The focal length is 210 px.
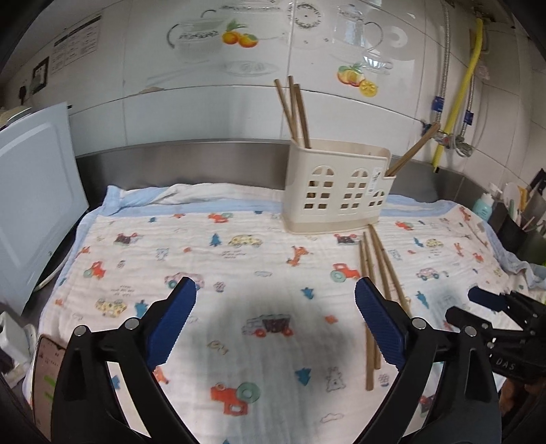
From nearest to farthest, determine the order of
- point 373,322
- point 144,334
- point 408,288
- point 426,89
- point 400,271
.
point 144,334 → point 373,322 → point 408,288 → point 400,271 → point 426,89

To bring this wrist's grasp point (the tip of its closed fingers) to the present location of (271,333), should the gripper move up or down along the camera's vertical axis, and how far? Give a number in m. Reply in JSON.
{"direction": "down", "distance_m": 0.084}

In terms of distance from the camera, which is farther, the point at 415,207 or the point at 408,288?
the point at 415,207

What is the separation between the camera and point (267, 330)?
204 mm

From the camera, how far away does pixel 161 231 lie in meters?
0.310

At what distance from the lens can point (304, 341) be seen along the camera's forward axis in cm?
19.5

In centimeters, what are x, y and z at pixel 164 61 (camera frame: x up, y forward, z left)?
(29.6, 26.5, 20.5)

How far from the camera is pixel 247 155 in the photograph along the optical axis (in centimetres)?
38.3

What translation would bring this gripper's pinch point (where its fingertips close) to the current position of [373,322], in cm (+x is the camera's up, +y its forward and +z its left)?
(-1.5, -4.5, -4.8)

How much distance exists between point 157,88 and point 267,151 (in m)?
0.258

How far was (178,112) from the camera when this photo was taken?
0.334m

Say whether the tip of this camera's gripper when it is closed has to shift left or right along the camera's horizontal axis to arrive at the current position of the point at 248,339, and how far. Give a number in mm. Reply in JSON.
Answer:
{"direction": "left", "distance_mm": 27}

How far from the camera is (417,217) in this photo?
429mm

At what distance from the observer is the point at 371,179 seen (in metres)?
0.305

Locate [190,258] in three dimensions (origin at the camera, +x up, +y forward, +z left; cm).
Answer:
(-5.2, 27.4, 11.8)

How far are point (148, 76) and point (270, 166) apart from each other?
1.027 feet

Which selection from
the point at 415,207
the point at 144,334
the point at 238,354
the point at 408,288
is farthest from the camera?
the point at 415,207

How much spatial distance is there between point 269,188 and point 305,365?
1.090ft

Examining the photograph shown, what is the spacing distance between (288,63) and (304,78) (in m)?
0.043

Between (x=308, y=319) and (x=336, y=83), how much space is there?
0.411 meters

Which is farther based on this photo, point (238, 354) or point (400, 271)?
point (400, 271)

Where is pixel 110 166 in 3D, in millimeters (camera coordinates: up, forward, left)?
(116, 336, 354)

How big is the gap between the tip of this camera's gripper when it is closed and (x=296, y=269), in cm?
15.5

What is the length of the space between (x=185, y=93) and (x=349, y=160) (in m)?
0.315

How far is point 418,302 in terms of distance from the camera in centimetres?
23.3

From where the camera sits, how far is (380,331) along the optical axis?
7.7 centimetres
